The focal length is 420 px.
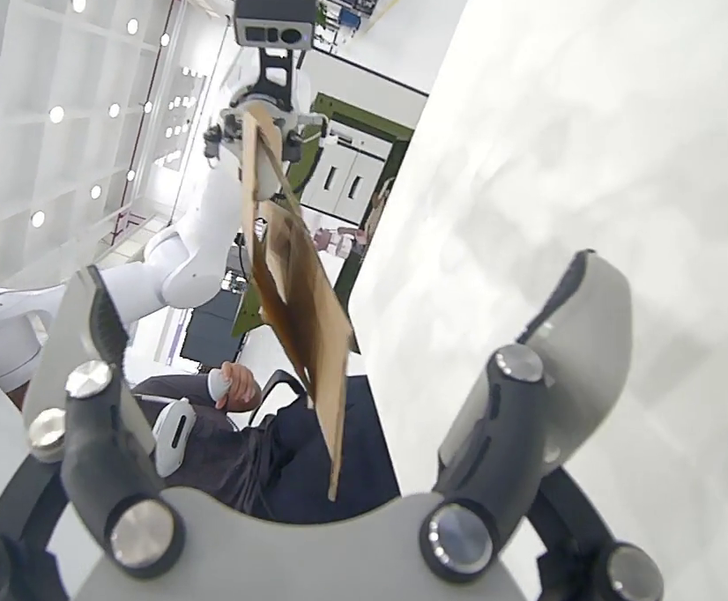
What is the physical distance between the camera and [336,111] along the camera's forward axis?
95.4 centimetres

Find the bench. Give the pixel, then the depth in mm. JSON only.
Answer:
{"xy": [651, 149], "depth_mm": 269}

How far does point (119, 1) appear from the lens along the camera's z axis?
4953mm

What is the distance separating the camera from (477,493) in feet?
0.229

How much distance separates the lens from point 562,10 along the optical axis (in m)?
0.392

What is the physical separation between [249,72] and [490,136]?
0.281m

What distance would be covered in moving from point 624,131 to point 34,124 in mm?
6255

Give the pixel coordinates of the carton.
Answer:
[283,256]

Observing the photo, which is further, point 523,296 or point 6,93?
point 6,93

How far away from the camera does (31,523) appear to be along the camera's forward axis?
0.067 m

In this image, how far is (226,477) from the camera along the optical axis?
37.16 inches

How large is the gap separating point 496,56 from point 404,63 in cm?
317.2

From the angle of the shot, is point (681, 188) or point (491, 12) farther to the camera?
point (491, 12)

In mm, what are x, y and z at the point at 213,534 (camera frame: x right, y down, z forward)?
(-22, 33, 62)

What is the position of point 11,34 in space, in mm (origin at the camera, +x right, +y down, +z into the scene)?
(-3768, -2802, 3644)

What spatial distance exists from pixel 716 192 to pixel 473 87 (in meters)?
0.398

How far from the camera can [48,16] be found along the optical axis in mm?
3939

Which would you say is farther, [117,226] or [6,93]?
[117,226]

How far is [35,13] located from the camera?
379.2 centimetres
